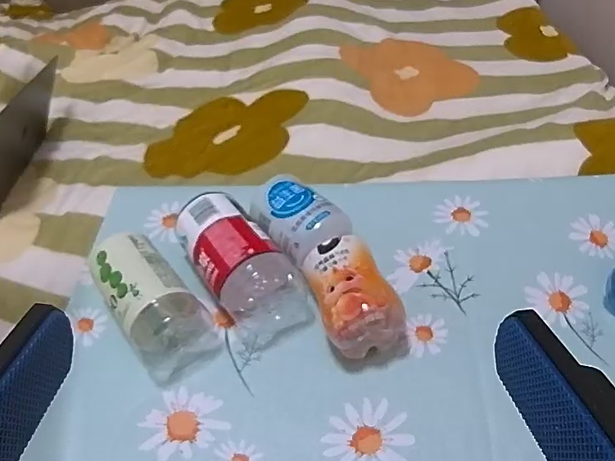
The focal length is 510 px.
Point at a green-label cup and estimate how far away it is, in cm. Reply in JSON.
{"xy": [142, 297], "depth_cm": 35.2}
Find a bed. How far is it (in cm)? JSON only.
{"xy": [330, 92], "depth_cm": 92.8}
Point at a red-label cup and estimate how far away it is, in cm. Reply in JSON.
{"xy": [234, 256], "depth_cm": 38.0}
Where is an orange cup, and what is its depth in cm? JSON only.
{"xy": [339, 284], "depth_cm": 36.0}
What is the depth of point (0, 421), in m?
0.073
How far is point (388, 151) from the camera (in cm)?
81.4
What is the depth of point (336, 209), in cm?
41.6
